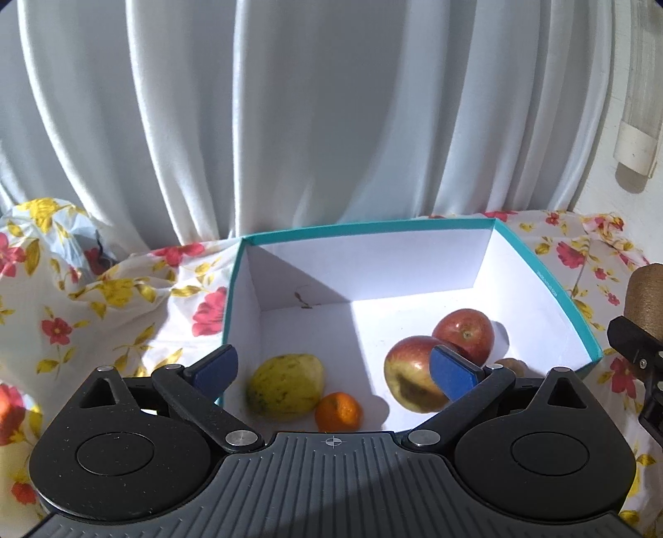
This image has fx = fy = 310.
- Say the depth of the point at (298, 416). (in metres) Digits only.
= 0.236
- What distance separates the point at (268, 347) from the camera? (in metres) Digits only.
= 0.326
- Is the point at (214, 208) nearer the camera than the point at (435, 255), or is it the reverse?
= point at (435, 255)
- Say the depth of the point at (203, 90). (in metres) Digits only.
= 0.321
- How far does the point at (119, 91) lie from the point of view of this shot? (in metres) Digits only.
= 0.299
- Is the gap between the camera and the point at (375, 263) smaller than 0.2 m?
= nope
